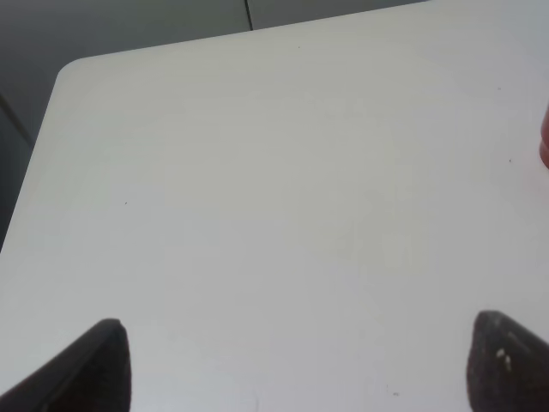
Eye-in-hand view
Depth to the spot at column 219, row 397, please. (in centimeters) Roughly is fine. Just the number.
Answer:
36
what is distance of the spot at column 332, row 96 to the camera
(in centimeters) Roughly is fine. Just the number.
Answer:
55
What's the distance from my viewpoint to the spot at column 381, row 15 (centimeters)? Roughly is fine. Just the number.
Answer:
63
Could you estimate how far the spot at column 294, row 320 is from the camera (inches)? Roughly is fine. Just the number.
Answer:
15
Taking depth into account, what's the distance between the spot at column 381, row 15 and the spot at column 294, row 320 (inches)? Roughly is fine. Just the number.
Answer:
16
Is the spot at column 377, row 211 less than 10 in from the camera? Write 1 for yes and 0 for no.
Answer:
0
